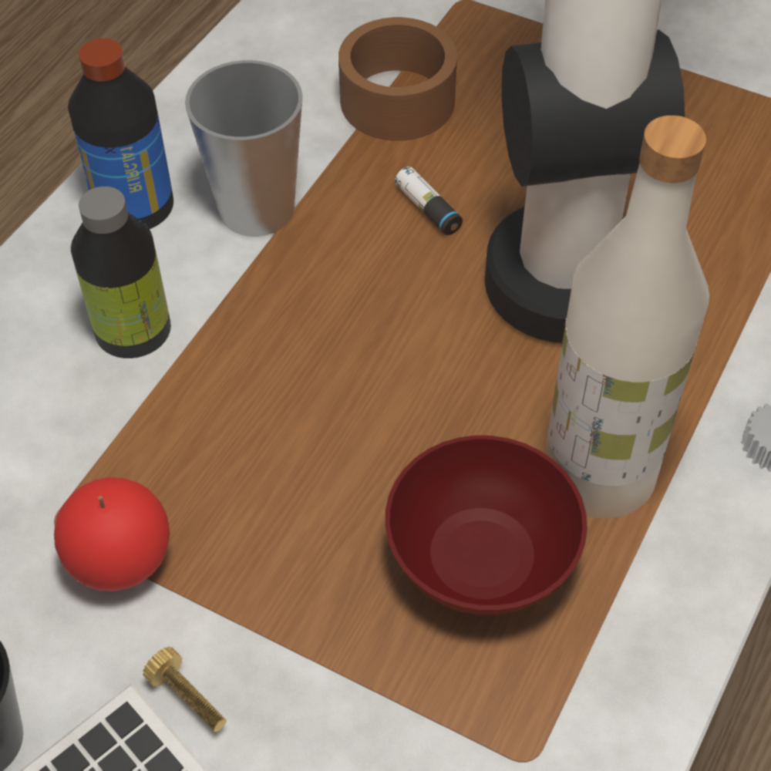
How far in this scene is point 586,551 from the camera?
866 mm

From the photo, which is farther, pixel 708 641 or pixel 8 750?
pixel 708 641

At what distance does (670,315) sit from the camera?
72.4 centimetres

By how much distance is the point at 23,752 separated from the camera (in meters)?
0.790

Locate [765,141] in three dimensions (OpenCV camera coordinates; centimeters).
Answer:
(30.7, -19.7, 108.8)

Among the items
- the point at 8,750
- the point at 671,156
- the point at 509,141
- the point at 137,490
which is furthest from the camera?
the point at 509,141

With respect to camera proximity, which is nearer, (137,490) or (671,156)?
(671,156)

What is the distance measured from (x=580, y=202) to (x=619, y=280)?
17.4 centimetres

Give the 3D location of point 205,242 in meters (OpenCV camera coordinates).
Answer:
(-0.137, -0.109, 1.029)

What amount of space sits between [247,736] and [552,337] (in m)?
0.354

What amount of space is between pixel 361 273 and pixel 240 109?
0.500 ft

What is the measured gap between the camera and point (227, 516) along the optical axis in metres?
0.883

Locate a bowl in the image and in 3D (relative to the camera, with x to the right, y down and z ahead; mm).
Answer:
[486,524], at (65, 90, 873)

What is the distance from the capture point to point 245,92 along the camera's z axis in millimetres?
999

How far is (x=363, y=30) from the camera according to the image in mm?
1099

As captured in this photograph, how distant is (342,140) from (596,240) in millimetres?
272

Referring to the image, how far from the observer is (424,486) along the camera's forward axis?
0.865 meters

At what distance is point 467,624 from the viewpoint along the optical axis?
83.6cm
